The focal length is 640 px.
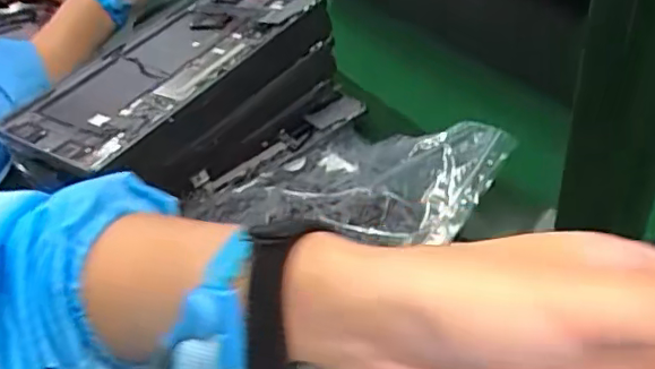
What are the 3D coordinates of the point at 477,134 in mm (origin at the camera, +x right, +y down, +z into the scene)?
(120, -40, 505)

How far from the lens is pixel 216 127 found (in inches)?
19.90

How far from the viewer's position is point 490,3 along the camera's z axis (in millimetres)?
973

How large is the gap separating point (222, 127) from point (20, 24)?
496 mm

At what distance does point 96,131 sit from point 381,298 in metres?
0.351

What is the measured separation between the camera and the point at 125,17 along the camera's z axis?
0.700 metres

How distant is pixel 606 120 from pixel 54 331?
0.314 metres

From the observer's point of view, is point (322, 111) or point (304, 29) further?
point (322, 111)

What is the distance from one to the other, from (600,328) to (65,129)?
44.0 centimetres

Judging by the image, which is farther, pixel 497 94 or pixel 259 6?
pixel 497 94

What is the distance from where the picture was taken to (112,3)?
0.698 meters

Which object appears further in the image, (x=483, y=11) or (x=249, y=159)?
(x=483, y=11)

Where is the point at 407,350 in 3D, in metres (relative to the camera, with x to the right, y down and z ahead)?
(0.023, 0.048, 0.186)

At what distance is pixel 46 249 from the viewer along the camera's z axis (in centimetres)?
28.5

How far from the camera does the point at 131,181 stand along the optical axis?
1.089ft

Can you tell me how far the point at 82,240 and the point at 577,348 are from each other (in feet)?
0.703

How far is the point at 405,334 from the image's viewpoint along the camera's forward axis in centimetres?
18.4

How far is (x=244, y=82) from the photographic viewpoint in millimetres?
508

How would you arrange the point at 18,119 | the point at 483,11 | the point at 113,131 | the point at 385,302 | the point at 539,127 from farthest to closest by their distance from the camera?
the point at 483,11 → the point at 539,127 → the point at 18,119 → the point at 113,131 → the point at 385,302

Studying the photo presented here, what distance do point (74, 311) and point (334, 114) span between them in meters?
0.339

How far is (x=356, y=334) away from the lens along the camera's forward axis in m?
0.195

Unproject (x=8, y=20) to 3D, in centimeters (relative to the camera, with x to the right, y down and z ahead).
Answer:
(-42.7, -21.9, 85.7)

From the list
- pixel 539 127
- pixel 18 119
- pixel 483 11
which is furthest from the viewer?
pixel 483 11
